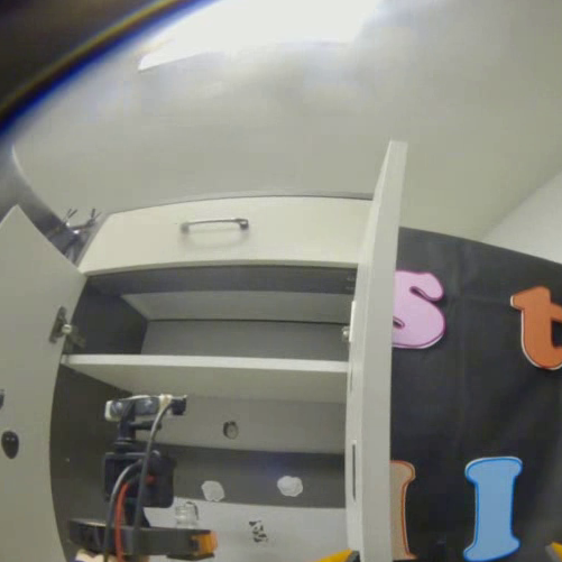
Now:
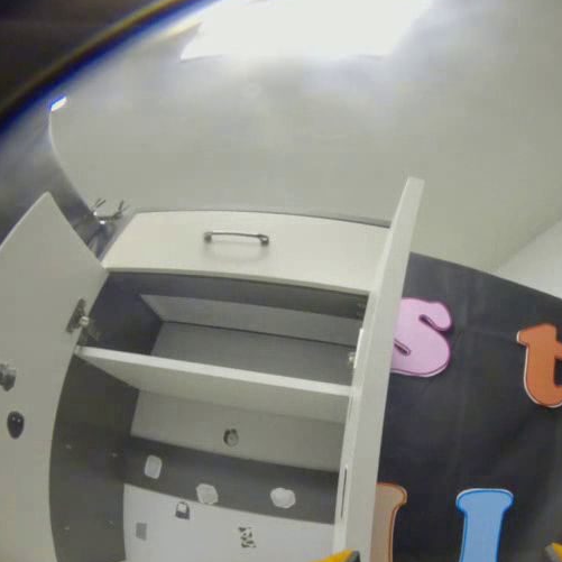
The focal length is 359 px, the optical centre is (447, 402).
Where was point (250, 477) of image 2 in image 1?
[255, 468]
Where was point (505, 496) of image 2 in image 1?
[514, 463]
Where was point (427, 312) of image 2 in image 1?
[418, 283]
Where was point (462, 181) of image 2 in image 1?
[439, 152]
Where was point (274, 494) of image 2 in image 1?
[281, 483]
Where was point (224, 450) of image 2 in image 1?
[226, 443]
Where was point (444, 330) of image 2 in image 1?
[437, 300]
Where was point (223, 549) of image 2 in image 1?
[236, 545]
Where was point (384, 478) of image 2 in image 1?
[392, 454]
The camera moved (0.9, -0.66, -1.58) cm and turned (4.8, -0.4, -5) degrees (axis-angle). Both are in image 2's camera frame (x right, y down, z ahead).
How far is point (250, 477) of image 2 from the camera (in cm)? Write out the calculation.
In image 1: (255, 468)
Lens distortion: too large to triangulate
Depth by eye ≈ 62.6 cm
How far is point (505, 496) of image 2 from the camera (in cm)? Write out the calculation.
In image 1: (514, 463)
Lens distortion: too large to triangulate
Depth by eye ≈ 88.2 cm
